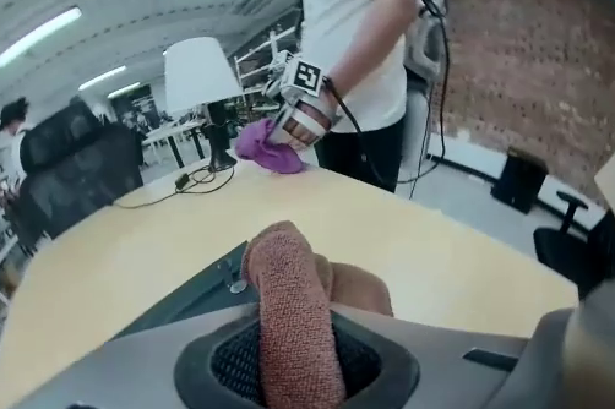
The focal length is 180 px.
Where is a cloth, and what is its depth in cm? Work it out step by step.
Location: (254, 146)
Endpoints: (246, 127), (280, 172)
Size in the image = √((280 − 246)² + (172 − 127)²) = 56 px
True size ≈ 13.7 cm
Depth = focal length × true size / size in the image = 180 × 13.7 / 56 = 44.0 cm
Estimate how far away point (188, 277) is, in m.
0.23
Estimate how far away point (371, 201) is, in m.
0.32
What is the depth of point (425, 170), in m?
1.92
